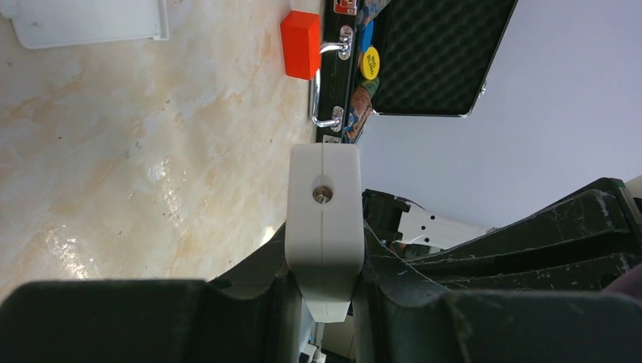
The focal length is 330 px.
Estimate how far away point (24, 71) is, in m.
0.11
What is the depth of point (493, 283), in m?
0.16
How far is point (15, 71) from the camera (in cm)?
10.4
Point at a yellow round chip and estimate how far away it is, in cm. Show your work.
Location: (371, 63)
Opposite edges: (370, 47), (370, 79)
Span in pixels = 79 − 47 = 32 px
Physical span ≈ 4.9 cm
Distance = focal length × physical span / span in pixels = 330 × 4.9 / 32 = 50.5 cm
